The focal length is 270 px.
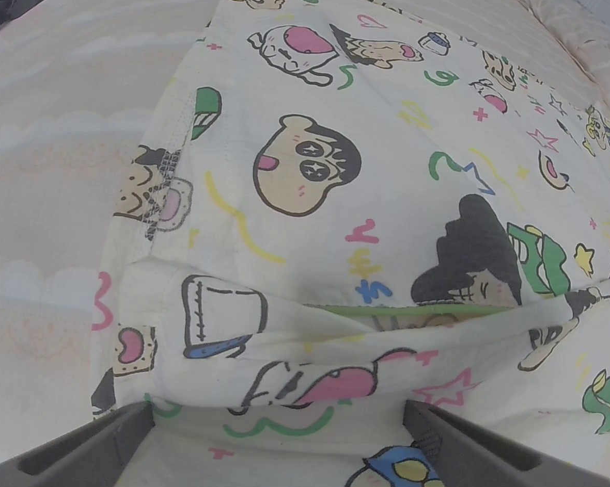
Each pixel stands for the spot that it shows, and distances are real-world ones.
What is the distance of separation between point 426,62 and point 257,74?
0.401 feet

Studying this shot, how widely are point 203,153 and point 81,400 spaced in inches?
3.84

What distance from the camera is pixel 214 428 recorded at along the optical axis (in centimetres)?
7.1

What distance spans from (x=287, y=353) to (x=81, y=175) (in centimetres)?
10.9

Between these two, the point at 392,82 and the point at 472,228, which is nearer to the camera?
the point at 472,228

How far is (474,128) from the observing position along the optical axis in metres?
0.142

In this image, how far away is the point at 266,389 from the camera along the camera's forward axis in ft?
0.224

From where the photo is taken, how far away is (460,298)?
0.277 ft

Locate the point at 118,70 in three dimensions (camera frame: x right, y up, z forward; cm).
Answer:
(-10.1, 10.1, 11.7)

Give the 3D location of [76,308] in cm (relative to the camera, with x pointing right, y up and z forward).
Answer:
(-7.8, -2.0, 7.0)

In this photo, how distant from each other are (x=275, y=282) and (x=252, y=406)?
0.040 meters

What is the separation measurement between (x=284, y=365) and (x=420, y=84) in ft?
0.561

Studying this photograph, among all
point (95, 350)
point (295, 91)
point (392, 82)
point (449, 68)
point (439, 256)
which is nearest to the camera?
point (95, 350)

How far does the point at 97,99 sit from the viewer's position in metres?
0.107

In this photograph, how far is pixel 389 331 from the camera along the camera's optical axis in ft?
0.243

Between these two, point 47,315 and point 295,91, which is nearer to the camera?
point 47,315

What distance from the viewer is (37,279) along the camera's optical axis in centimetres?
7.1

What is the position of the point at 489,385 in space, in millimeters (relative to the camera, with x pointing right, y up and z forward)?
(71, -50, 81)

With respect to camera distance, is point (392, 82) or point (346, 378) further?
point (392, 82)

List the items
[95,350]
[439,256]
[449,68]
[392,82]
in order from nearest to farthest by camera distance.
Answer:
[95,350], [439,256], [392,82], [449,68]

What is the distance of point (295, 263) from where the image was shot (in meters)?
0.088

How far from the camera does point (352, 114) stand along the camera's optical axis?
117mm

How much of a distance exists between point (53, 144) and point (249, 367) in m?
0.137
